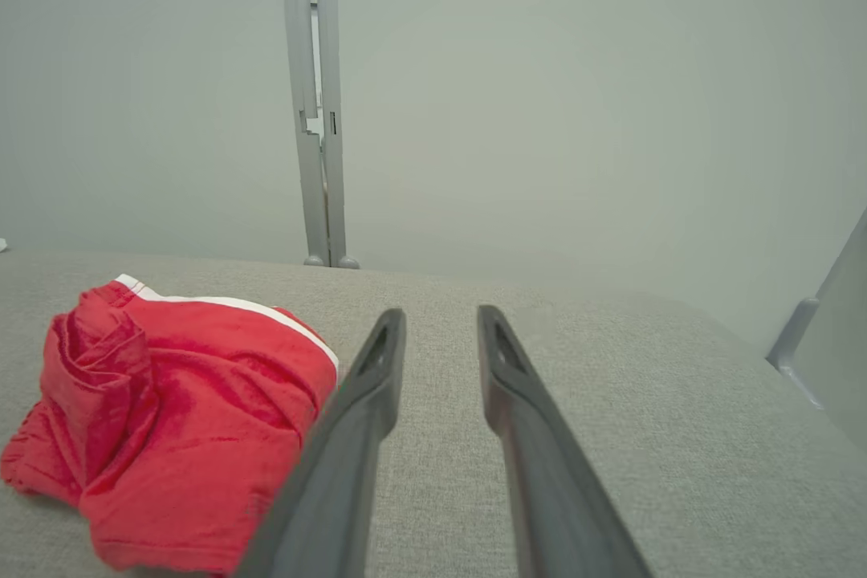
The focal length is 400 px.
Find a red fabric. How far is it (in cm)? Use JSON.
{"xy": [187, 386], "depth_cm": 20.1}
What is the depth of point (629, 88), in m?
0.626
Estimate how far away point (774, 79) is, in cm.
60.7
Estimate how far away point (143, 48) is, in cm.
61.5
